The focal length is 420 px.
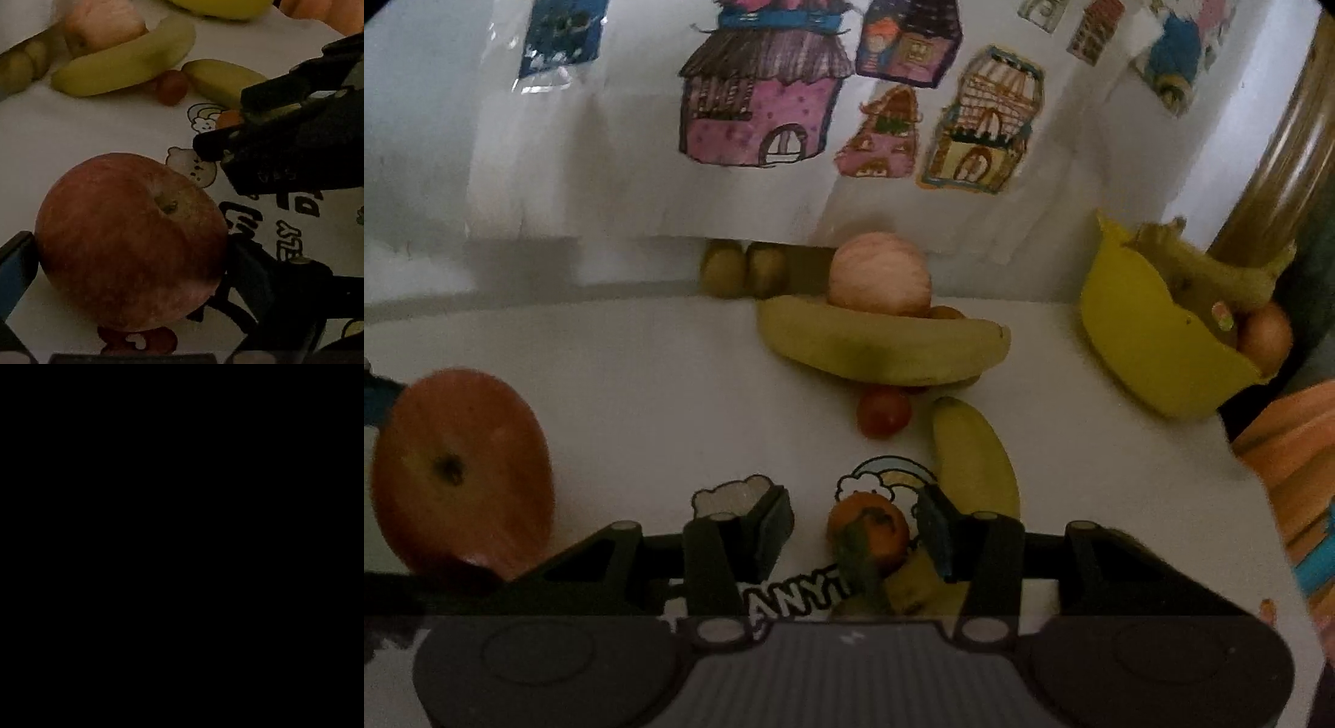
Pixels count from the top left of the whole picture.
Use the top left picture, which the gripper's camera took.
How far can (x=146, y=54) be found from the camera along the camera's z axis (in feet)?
0.942

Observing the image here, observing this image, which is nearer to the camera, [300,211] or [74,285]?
[74,285]

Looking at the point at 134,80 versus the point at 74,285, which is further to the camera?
the point at 134,80

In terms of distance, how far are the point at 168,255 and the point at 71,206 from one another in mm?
33

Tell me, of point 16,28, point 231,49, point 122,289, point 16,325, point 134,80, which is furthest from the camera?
point 231,49

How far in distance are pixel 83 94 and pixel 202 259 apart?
0.197 meters

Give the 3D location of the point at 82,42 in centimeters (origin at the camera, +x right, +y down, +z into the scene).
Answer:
(-7.4, -10.5, 29.7)

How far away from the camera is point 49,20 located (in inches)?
11.32

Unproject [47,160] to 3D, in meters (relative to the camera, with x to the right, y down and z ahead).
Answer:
(-0.076, -0.012, 0.230)

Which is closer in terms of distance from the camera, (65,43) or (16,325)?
(16,325)

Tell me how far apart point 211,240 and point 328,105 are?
86mm

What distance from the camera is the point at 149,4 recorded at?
1.703 ft

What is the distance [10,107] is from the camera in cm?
26.2

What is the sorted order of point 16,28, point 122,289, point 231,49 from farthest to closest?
1. point 231,49
2. point 16,28
3. point 122,289

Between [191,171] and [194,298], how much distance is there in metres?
0.129

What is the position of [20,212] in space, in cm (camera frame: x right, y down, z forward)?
(-7.9, 1.6, 19.4)

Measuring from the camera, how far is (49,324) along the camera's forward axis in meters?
0.153

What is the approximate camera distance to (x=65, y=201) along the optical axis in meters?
0.128

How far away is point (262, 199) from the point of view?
0.817 ft

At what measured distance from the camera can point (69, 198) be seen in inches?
5.04

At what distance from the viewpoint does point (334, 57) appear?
23.4cm

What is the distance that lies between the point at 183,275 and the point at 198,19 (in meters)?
0.447

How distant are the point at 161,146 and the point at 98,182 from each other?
0.141 metres
